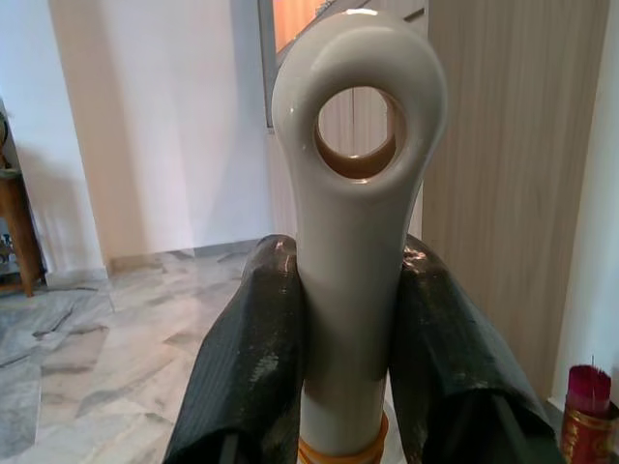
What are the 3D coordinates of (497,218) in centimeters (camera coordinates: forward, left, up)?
(86.5, -40.9, 2.9)

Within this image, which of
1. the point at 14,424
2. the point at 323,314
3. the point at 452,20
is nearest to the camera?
the point at 323,314

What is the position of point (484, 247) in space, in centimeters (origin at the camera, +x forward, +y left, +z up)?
(87.3, -38.2, -3.6)

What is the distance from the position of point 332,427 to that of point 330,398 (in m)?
0.010

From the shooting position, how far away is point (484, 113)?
802 mm

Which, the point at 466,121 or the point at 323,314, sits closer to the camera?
the point at 323,314

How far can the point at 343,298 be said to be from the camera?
0.071 metres

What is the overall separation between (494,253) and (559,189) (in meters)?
0.213

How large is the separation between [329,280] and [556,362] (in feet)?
3.994

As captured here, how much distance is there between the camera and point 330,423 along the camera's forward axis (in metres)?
0.087

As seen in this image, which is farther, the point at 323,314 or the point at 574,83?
the point at 574,83

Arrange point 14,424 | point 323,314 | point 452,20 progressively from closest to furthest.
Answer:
point 323,314 → point 452,20 → point 14,424

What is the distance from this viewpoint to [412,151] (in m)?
0.063

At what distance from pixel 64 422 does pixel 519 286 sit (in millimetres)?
1352

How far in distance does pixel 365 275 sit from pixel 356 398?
3.2 cm

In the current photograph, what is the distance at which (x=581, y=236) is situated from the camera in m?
0.935

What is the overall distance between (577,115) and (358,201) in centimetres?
102.4

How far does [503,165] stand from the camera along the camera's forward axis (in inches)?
32.94

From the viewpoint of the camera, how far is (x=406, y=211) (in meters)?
0.069

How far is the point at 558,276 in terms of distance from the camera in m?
0.964

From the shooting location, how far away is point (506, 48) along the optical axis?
0.788 metres

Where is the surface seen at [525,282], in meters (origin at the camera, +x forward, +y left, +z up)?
(0.936, -0.511, -0.122)
